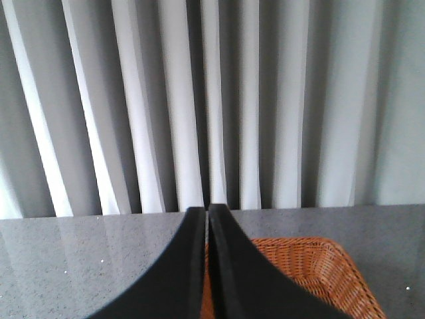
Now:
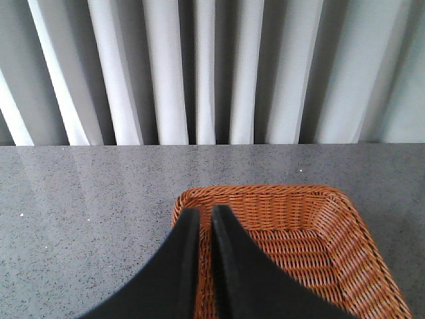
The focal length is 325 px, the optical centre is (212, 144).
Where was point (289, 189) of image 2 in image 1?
[291, 240]
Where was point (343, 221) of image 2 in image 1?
[339, 266]
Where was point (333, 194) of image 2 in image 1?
[328, 244]
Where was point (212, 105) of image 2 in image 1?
[224, 175]
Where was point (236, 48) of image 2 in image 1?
[241, 129]
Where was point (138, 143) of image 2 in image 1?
[161, 211]
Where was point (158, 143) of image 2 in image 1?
[178, 211]
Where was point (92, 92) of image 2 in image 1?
[126, 168]
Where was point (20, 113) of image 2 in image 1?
[66, 187]
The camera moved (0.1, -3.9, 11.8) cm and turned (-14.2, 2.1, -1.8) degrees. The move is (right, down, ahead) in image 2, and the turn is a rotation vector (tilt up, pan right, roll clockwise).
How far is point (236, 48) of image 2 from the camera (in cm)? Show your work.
Same point in image 1: (241, 129)
Lens distortion: small
Without the rotation = (241, 129) rotated by (14.2, -2.1, 1.8) degrees = (232, 47)
Shift in x = 232 - 236 = -4 px, too small to triangulate
Depth ≈ 57.5 cm
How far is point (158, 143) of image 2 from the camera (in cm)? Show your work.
Same point in image 1: (178, 211)
Lens distortion: small
Without the rotation = (178, 211) rotated by (14.2, -2.1, 1.8) degrees = (166, 128)
Shift in y = 128 - 143 = -15 px
Pixels from centre = 128 - 144 = -16 px
Depth = (focal length * move down - pixels from centre * move ahead) / shift = (325 * (-3.9) - (-16) * 11.8) / (-15) = (-1267.5 - (-188.8)) / (-15) = -1078.7 / (-15) = 71.9 cm
